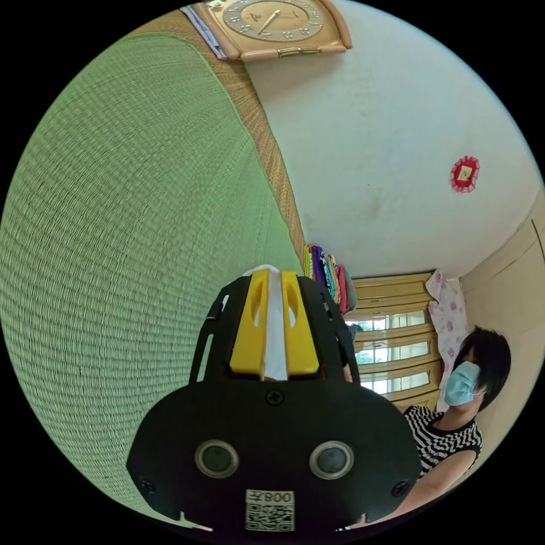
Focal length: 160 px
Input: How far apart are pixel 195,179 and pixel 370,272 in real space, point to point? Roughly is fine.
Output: About 1.98 m.
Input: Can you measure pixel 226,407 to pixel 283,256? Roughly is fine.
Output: About 0.53 m.
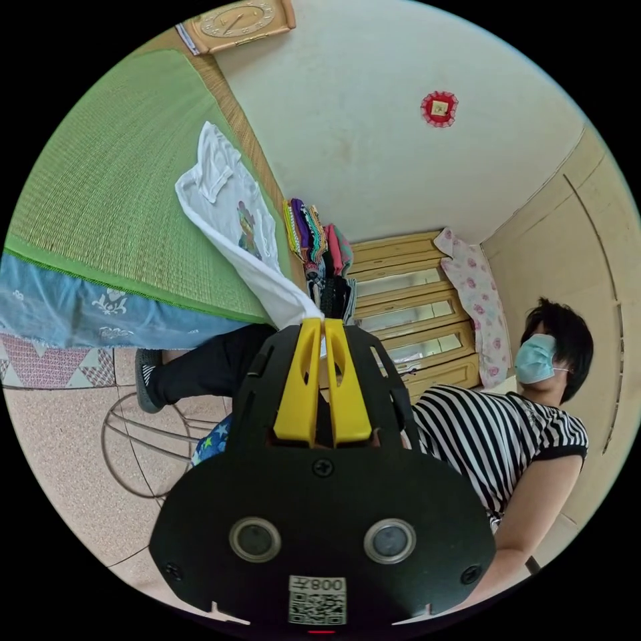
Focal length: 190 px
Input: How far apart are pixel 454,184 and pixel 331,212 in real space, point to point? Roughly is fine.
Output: About 1.19 m.
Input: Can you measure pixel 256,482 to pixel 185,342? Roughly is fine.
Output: About 0.51 m.
